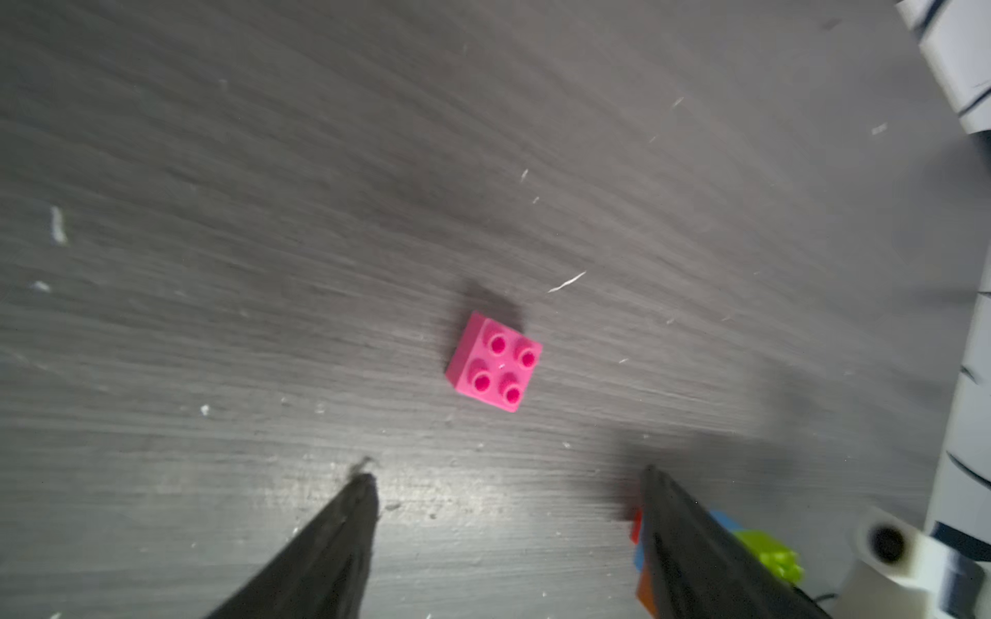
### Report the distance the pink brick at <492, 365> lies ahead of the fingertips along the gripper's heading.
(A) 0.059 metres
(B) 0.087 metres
(A)

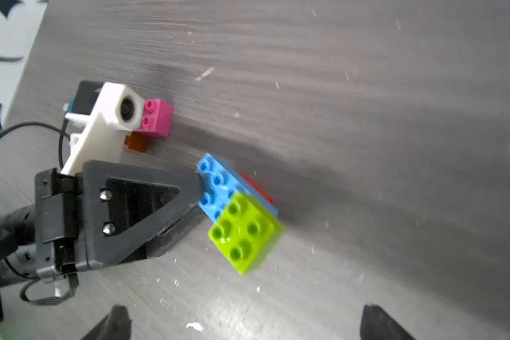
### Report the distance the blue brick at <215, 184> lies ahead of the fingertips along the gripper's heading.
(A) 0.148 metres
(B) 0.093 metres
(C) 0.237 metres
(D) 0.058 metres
(B)

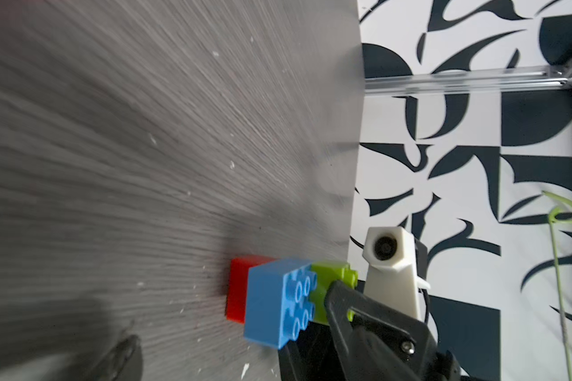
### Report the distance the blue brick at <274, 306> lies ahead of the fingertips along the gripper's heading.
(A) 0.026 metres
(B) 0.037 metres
(B)

